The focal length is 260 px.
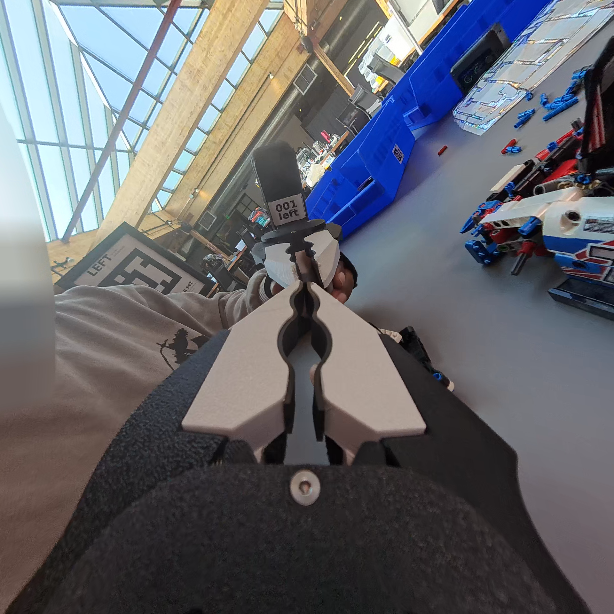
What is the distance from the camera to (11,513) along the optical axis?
0.177 metres

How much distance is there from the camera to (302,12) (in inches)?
194.24

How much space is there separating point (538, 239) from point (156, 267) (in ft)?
2.855

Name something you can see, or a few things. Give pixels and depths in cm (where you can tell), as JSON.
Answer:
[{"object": "car", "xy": [564, 232], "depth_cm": 11.7}, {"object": "clear tray", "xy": [518, 69]}]

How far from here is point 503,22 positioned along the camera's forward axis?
0.461 m

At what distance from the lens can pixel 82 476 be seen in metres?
0.209

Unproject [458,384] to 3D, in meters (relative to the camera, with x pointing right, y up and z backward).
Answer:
(0.091, -0.047, -0.154)

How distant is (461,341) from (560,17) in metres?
0.470

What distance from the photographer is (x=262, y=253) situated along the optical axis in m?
0.243

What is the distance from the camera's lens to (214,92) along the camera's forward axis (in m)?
4.337

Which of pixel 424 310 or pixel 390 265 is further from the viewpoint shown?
pixel 390 265

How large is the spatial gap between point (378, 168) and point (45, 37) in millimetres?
6645

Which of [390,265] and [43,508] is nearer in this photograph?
[43,508]

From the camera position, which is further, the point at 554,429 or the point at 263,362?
the point at 554,429

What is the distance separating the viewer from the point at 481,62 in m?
0.435

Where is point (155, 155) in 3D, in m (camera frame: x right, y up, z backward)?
(-2.780, 2.780, -4.739)

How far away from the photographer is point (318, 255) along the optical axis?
0.193m
